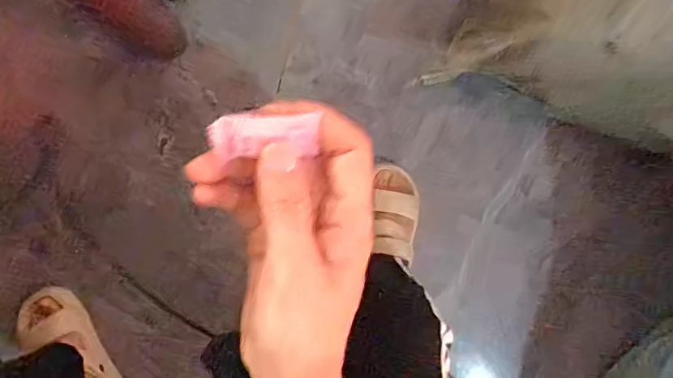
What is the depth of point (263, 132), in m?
0.202
